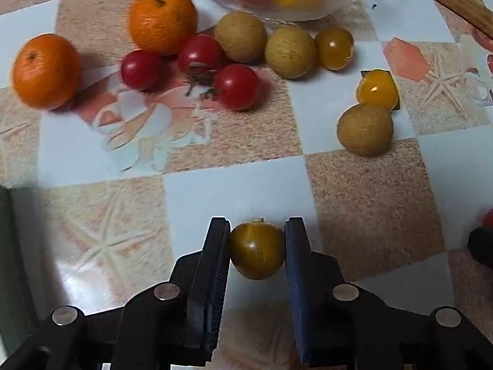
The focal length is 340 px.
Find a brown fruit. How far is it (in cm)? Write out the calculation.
Location: (241, 33)
Endpoints: (222, 49), (262, 23)
Size in pixels = sqrt((262 - 222)^2 + (49 - 23)^2) = 48 px
Real size ≈ 2.3 cm
Distance from the camera = focal length * real size / size in pixels = 340 * 2.3 / 48 = 16.3 cm
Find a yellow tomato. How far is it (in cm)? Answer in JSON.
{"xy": [377, 90], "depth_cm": 15.7}
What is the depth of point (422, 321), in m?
0.065
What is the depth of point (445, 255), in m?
0.147
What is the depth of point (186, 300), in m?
0.073
